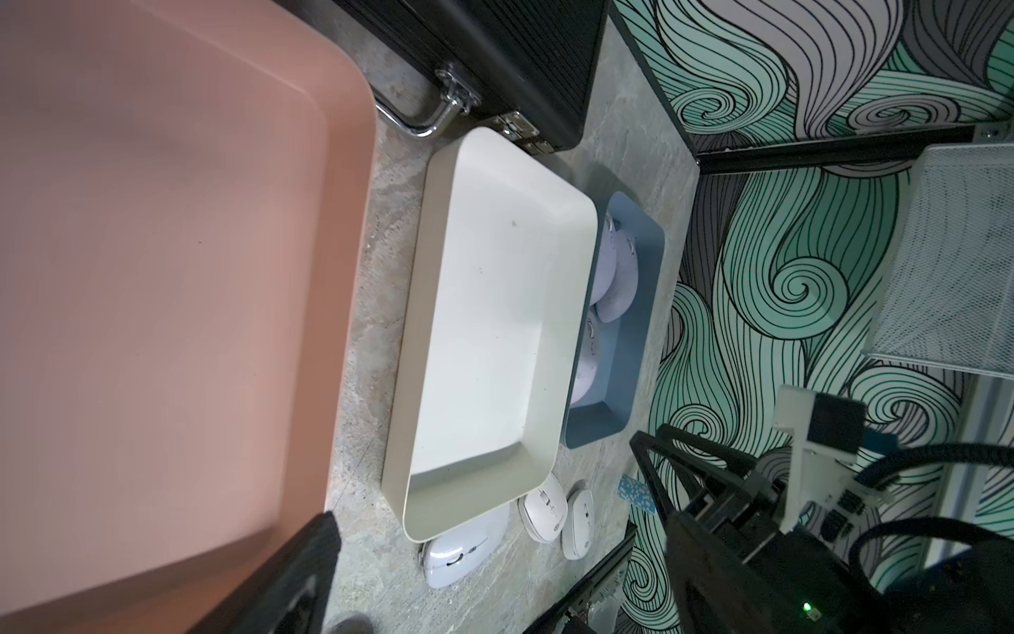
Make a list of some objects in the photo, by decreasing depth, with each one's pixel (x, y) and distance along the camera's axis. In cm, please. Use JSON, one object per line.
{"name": "blue tray", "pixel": [605, 410], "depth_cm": 51.4}
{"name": "white computer mouse", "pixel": [577, 533], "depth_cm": 49.5}
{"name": "white computer mouse", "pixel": [620, 295], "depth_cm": 43.7}
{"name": "white computer mouse", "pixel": [543, 511], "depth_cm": 40.8}
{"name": "white computer mouse", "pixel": [604, 271], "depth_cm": 39.1}
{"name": "white computer mouse", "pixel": [588, 357], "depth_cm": 39.0}
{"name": "white tray", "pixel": [505, 249], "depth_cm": 31.4}
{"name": "white computer mouse", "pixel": [453, 555], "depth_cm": 30.8}
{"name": "black case", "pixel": [537, 59], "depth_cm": 22.1}
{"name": "pink tray", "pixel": [184, 184], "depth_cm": 16.0}

